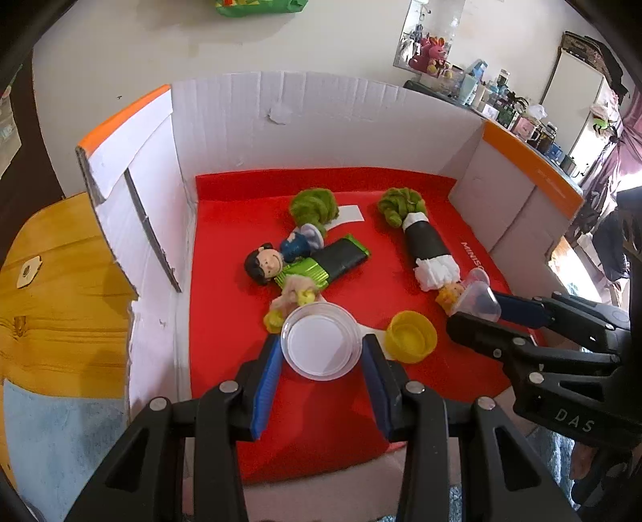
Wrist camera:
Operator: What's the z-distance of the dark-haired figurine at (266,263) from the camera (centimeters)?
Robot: about 14 centimetres
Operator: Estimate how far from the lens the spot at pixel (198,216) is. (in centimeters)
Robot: about 17 centimetres
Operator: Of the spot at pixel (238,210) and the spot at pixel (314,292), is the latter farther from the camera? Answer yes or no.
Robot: no
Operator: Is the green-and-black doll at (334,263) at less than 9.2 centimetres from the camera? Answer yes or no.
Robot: no
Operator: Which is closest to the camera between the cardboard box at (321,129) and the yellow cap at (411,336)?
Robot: the yellow cap
